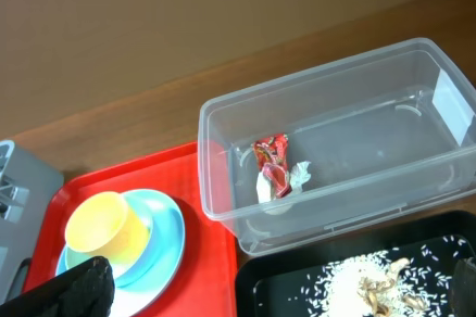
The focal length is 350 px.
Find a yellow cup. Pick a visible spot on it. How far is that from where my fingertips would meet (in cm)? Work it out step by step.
Where the fingertips would meet: pixel (280, 274), depth ~ 9.5 cm
Yellow cup: pixel (107, 232), depth ~ 39.8 cm
Forward = object depth - fingertip depth = 39.8 - 9.5 = 30.3 cm
Right of the fingertips ~ -19.8 cm
Down from the fingertips ~ 6.5 cm
Straight-line distance = sqrt(forward**2 + right**2 + down**2) = sqrt(30.3**2 + (-19.8)**2 + 6.5**2) = 36.8 cm
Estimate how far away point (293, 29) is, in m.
0.67
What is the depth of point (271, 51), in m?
0.68
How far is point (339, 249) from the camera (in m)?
0.40
